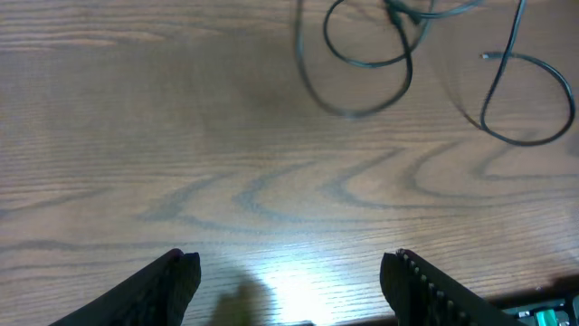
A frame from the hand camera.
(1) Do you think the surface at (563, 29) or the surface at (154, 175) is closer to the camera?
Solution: The surface at (154, 175).
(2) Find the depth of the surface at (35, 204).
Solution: ~339 millimeters.
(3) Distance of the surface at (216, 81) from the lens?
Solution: ~372 millimeters.
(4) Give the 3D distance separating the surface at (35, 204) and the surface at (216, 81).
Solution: ~256 millimeters.
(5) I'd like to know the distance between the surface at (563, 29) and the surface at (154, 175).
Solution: ~593 millimeters.
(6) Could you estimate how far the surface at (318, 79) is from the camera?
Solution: ~382 millimeters.
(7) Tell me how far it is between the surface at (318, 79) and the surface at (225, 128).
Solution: ~135 millimeters.
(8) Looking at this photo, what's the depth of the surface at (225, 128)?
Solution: ~366 millimeters.
